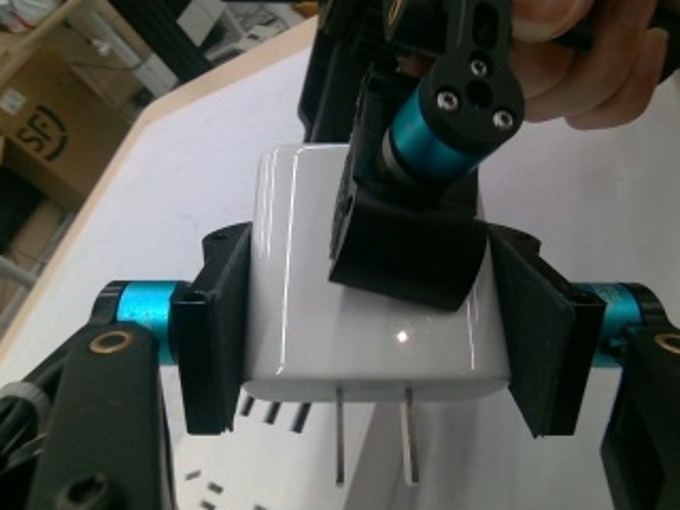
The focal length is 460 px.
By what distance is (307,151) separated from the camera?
3.95 inches

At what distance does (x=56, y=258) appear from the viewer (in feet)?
1.538

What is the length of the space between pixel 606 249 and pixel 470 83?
0.129 metres

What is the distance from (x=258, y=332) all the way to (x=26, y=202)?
2.693 metres

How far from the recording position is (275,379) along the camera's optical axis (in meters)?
0.083

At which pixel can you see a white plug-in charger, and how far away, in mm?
[353,343], 85 mm

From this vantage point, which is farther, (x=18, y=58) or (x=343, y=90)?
(x=18, y=58)

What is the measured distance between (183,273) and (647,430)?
0.988 feet

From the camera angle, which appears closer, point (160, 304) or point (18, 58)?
point (160, 304)

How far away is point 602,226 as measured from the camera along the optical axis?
7.50 inches

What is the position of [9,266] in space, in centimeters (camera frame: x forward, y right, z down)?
(156.2, -115.3, 4.1)

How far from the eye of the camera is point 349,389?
0.290ft

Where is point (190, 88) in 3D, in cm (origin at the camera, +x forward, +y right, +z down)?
(55.6, -18.3, -20.4)

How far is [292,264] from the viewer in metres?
0.090

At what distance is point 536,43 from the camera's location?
0.129 m

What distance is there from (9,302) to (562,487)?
7.947 feet

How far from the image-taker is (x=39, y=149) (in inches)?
81.57

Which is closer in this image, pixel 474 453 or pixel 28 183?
pixel 474 453
